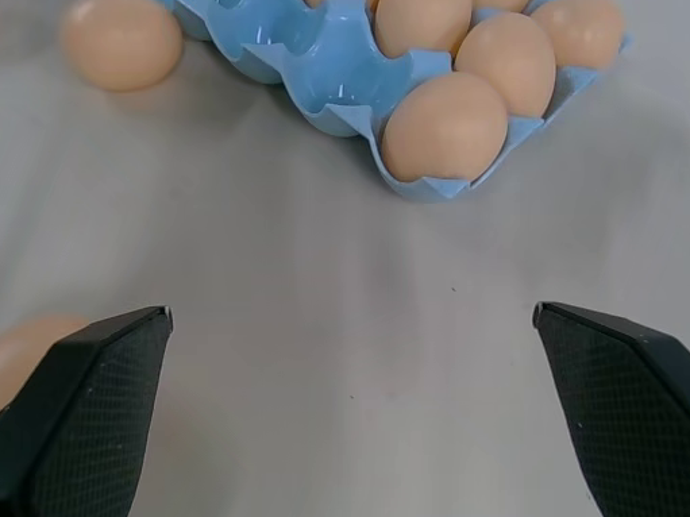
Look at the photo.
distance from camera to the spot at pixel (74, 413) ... 62 millimetres
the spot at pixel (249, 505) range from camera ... 147 millimetres
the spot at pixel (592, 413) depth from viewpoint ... 83 millimetres
